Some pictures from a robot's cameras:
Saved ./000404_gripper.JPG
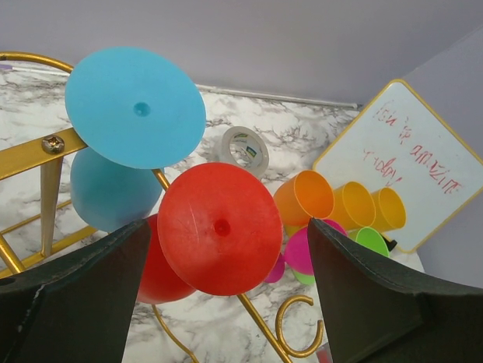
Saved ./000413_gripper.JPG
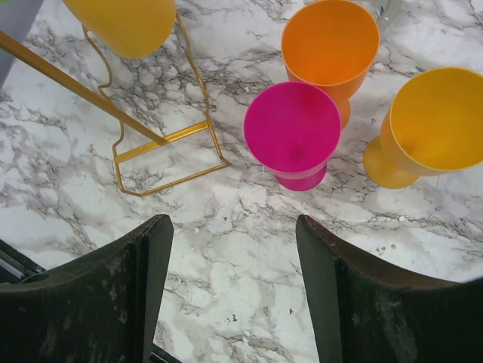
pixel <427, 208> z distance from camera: 37.1 centimeters
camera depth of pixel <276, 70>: 44.1 centimeters
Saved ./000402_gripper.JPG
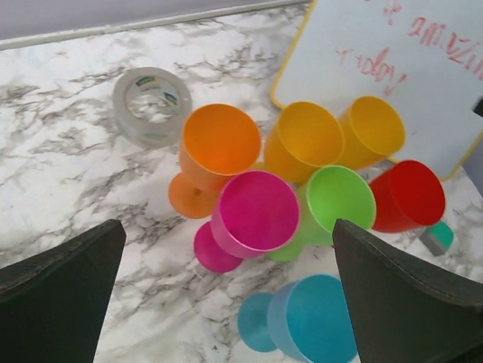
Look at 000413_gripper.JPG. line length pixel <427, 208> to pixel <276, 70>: 28.1 centimeters
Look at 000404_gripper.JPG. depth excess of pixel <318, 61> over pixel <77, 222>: 26.3 centimeters
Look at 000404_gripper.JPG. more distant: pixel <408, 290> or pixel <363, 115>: pixel <363, 115>
